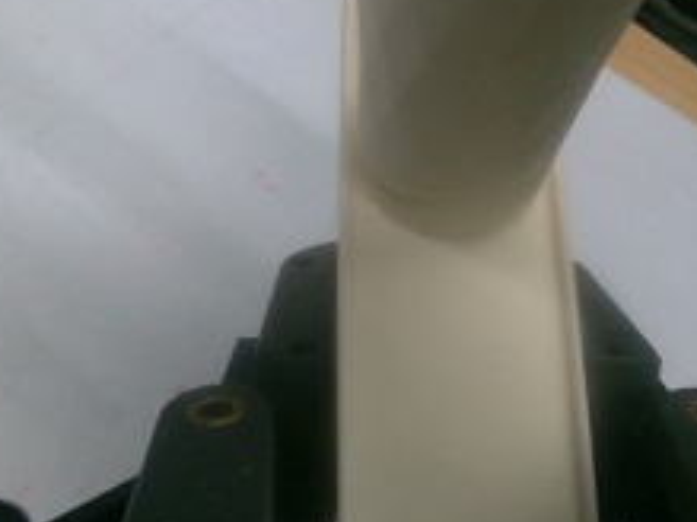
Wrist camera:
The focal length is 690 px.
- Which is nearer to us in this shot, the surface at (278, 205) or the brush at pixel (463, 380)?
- the brush at pixel (463, 380)
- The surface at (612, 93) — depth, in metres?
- 0.340 m
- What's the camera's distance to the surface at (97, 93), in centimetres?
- 23.6 cm
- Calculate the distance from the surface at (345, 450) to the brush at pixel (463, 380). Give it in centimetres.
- 1.6 cm
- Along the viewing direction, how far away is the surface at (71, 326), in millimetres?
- 191 mm
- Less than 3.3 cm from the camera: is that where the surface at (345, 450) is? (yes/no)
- no
